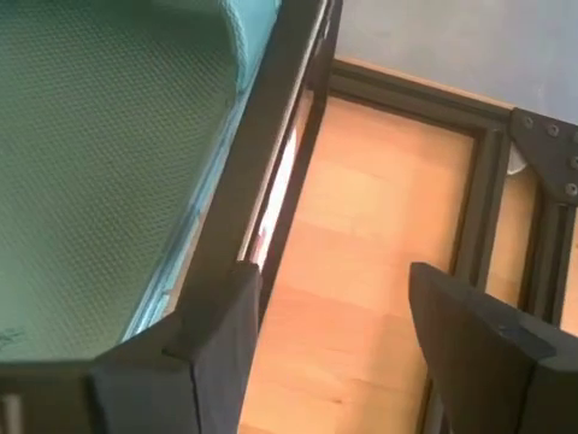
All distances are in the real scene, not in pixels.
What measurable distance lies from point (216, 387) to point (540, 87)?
36.7 centimetres

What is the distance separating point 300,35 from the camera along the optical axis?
0.11m

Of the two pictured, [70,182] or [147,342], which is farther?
[70,182]

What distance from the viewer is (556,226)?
26.5 cm

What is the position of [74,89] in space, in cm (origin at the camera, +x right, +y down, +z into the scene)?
(-7.8, -4.6, 14.5)

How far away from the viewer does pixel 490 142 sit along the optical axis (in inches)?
11.21

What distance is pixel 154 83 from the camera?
0.466 ft

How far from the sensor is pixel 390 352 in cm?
26.6

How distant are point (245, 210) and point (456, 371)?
6.0 cm

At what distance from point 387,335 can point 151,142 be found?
20.4 cm

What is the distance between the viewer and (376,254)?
27.8cm

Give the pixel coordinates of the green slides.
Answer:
[64,169]

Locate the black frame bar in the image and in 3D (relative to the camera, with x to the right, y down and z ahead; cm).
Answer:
(270,157), at (-0.5, -1.5, 10.0)

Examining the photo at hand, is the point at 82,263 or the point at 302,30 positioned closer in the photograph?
the point at 302,30

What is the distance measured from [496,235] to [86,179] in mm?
257

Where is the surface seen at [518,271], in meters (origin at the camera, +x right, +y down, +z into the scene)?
(0.160, 0.038, 0.265)

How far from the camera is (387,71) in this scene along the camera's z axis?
0.29 meters

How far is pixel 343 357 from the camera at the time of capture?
26.6cm

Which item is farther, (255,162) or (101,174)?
(101,174)
